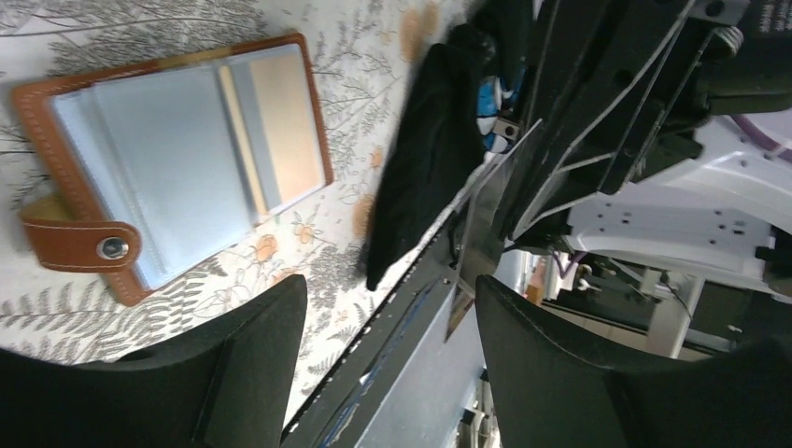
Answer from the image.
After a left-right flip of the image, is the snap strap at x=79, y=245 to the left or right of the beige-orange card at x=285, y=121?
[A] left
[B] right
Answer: B
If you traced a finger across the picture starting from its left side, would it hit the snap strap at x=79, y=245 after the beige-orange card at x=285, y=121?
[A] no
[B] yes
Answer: A
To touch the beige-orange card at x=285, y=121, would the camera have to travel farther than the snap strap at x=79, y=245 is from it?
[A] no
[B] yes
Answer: B
